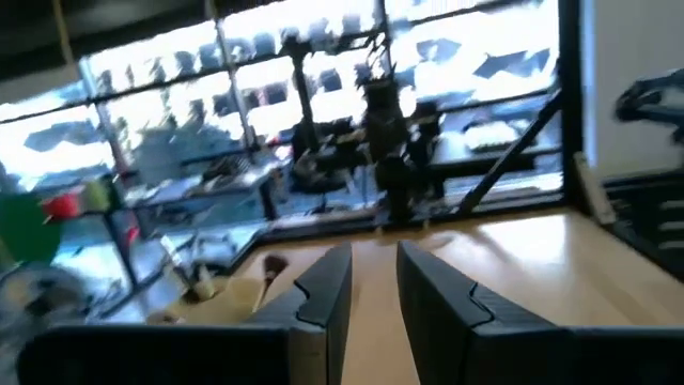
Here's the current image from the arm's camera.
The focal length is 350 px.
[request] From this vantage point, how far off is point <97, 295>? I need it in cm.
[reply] 282.9 cm
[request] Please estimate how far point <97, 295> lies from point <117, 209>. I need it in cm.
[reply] 104.5 cm
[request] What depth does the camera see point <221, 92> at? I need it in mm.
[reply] 3338 mm
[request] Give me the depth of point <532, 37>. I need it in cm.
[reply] 278.9 cm
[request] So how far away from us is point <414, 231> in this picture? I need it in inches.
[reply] 29.8 in
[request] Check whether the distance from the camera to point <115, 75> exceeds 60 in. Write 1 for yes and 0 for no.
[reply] 1
